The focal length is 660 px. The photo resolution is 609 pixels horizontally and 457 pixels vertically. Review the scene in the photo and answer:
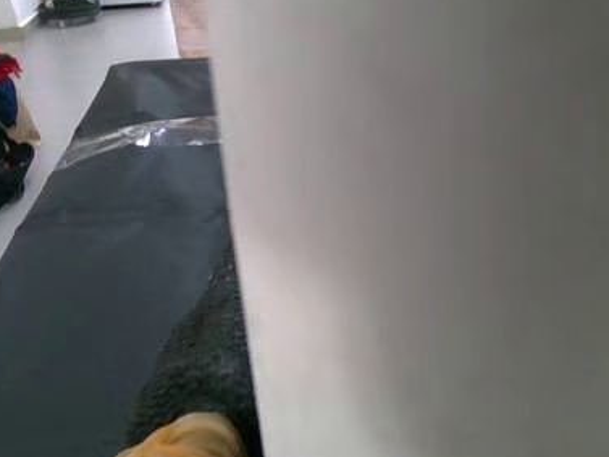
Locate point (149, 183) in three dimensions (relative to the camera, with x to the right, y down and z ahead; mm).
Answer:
(-123, -37, 541)

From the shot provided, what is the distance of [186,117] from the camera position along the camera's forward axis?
25.13 inches

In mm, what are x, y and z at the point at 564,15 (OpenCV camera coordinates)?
(17, -14, 40)

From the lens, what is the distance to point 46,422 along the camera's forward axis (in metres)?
0.352

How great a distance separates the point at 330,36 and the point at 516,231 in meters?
0.020

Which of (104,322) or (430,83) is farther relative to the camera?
(104,322)

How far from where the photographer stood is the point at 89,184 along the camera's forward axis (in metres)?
0.545

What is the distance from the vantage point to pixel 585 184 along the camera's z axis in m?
0.045

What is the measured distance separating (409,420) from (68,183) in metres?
0.533

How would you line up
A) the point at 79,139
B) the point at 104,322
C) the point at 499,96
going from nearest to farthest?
the point at 499,96 < the point at 104,322 < the point at 79,139

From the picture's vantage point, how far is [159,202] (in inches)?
20.28

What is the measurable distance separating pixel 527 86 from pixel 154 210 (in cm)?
48.2

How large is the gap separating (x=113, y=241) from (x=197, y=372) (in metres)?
0.423

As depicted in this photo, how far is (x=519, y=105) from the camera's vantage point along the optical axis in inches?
1.70

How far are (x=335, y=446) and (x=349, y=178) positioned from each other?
0.091 feet

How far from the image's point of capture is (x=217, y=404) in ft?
0.238

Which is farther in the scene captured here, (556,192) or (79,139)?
(79,139)

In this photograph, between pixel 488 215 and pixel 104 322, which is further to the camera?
pixel 104 322

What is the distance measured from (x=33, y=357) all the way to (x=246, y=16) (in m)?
0.379

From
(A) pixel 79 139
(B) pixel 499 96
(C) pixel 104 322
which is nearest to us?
(B) pixel 499 96

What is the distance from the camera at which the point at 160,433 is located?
0.234 feet

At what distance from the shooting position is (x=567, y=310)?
0.050 metres

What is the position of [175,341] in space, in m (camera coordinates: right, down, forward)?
(-0.014, 0.012, 0.076)
